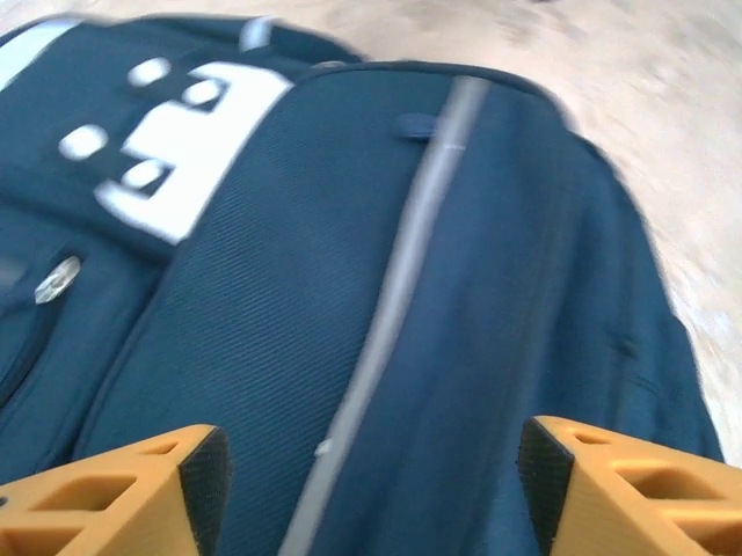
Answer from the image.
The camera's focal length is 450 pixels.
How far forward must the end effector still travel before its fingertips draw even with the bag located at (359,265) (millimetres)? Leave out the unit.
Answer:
101
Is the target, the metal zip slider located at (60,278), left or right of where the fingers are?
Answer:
left
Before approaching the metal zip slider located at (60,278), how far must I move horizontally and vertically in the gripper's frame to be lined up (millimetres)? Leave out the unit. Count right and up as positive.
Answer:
-143, -21
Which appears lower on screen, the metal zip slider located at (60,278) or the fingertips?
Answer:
the fingertips
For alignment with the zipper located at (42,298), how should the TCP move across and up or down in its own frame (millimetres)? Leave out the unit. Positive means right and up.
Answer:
-150, -27
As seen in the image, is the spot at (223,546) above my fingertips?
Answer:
no
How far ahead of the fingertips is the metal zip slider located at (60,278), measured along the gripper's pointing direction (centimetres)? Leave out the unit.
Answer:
11.5
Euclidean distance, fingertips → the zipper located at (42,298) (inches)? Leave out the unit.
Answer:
7.4
